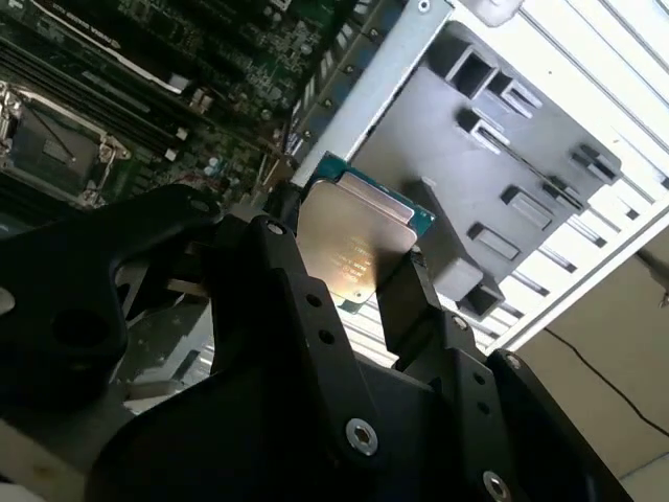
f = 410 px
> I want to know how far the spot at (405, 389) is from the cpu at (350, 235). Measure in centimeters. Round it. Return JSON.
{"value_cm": 7}
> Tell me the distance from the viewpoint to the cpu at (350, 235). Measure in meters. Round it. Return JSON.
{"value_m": 0.14}
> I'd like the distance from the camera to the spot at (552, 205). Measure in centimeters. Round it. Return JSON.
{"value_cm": 40}
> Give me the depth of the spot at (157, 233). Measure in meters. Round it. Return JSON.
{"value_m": 0.09}
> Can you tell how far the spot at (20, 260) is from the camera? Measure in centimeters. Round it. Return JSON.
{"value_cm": 7}
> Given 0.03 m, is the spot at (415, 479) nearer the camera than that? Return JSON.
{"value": false}
